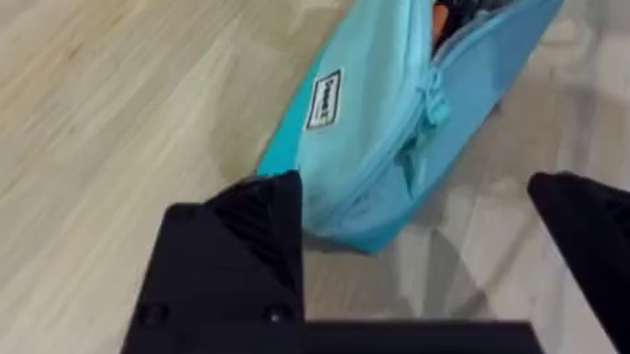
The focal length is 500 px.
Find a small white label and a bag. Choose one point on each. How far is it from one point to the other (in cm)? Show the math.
Small white label: at (325, 93), depth ≈ 24.2 cm
Bag: at (395, 100), depth ≈ 20.9 cm
Offset in the image plane ≈ 2.9 cm
Depth offset = 24.2 − 20.9 = 3.3 cm
Distance = √(offset in the image plane² + depth offset²) = √(2.9² + 3.3²) = 4.4 cm
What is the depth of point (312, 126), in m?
0.241
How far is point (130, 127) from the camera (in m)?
0.255
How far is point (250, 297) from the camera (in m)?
0.110
